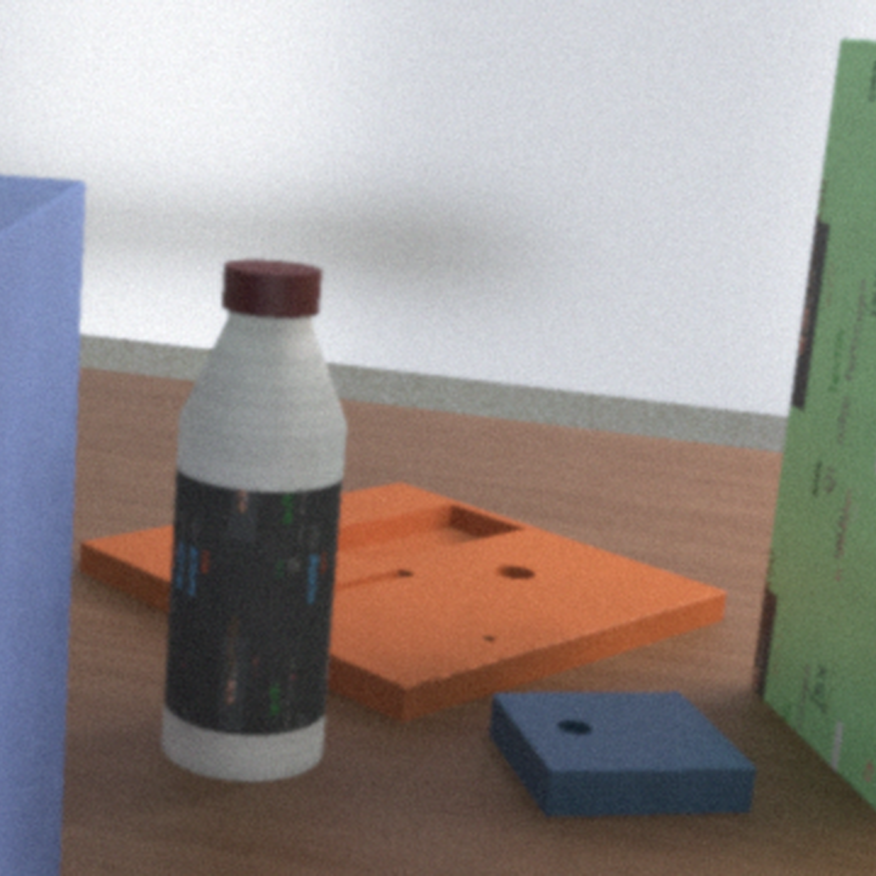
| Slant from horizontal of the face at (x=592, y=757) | 1 degree |
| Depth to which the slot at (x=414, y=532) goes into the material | 1cm |
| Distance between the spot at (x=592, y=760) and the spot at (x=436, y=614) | 14cm |
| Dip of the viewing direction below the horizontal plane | 13 degrees |
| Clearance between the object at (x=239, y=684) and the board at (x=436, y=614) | 3cm |
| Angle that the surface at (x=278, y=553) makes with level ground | 90 degrees |
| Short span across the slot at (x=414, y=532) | 5cm |
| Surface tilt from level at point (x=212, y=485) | 89 degrees |
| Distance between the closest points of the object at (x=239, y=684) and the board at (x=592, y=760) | 6cm |
